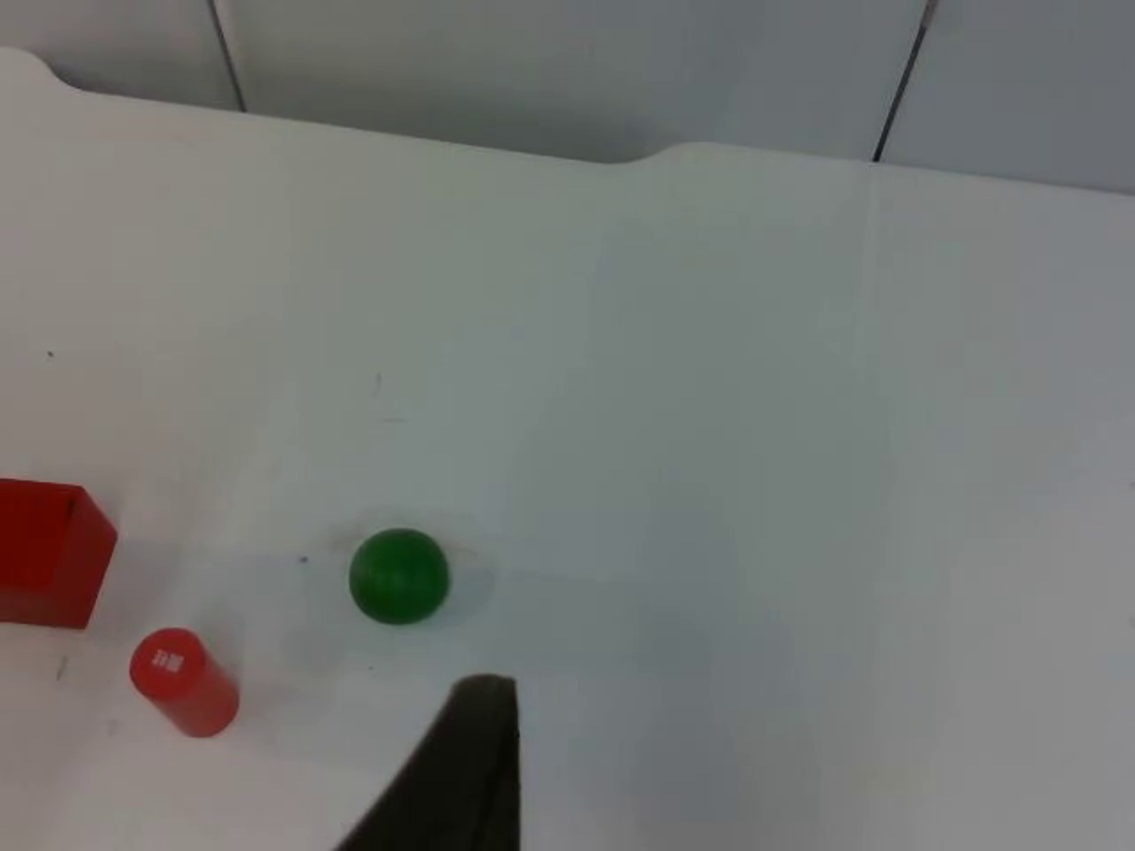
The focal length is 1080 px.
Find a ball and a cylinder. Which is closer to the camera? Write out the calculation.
Ball: pixel (399, 577), depth ≈ 47.6 cm
Cylinder: pixel (183, 683), depth ≈ 42.4 cm
Compare the depths: 42.4 < 47.6
Closer to the camera: cylinder
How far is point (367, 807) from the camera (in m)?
0.459
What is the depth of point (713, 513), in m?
0.536
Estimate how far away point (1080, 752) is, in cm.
47.8
